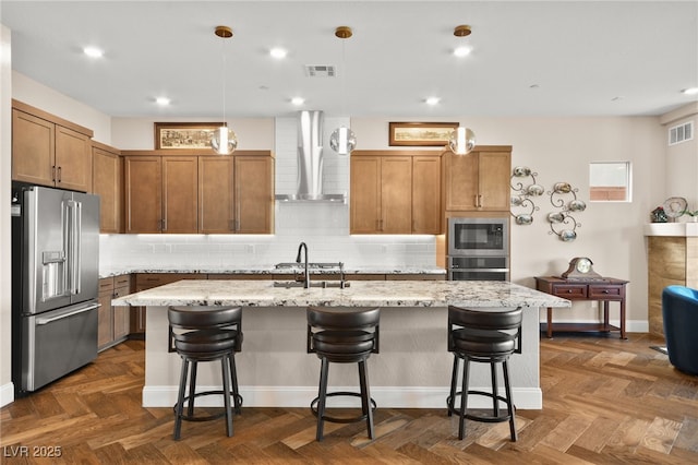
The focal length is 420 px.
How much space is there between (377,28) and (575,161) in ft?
12.9

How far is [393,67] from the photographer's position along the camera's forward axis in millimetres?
4082

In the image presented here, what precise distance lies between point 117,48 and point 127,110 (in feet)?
6.96

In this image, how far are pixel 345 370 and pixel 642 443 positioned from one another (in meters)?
2.02

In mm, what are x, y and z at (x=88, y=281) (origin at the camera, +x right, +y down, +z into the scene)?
(-2580, 481, 4160)

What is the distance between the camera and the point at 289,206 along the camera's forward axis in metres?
5.92

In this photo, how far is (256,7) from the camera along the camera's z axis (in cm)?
302

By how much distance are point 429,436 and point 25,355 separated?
3269 mm

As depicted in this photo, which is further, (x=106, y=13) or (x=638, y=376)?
(x=638, y=376)

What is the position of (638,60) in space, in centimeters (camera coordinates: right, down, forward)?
(270, -160, 390)

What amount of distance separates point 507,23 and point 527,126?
2.97m

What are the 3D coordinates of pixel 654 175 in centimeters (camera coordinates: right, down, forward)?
(423, -79, 580)

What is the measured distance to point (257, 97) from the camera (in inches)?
197

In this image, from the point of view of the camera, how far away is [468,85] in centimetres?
459

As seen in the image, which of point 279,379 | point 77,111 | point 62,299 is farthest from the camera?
point 77,111

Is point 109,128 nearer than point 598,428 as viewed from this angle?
No

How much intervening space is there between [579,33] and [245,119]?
13.7 ft

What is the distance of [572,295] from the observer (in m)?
5.35

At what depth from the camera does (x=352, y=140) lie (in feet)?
11.1

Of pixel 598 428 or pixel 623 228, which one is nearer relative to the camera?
pixel 598 428

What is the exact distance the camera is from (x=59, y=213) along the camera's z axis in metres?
3.73

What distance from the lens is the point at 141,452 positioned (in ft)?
8.43

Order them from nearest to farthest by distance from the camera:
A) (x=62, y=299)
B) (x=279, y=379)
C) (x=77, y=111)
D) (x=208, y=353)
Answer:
(x=208, y=353) < (x=279, y=379) < (x=62, y=299) < (x=77, y=111)
